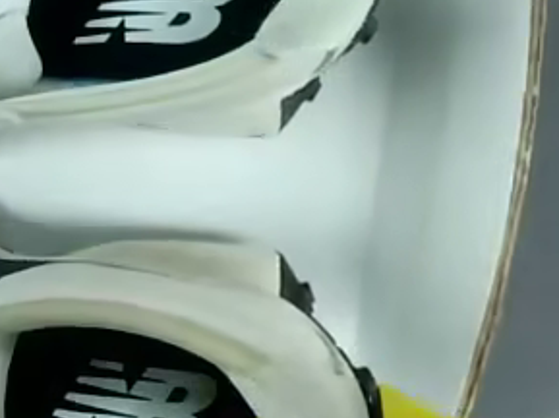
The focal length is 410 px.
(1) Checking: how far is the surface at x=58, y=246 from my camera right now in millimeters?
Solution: about 173 millimeters
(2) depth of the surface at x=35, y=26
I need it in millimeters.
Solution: about 123 millimeters
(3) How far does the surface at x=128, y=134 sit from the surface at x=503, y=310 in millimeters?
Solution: about 241 millimeters
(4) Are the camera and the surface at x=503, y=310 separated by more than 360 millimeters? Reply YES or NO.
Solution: NO
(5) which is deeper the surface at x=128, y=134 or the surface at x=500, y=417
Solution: the surface at x=500, y=417
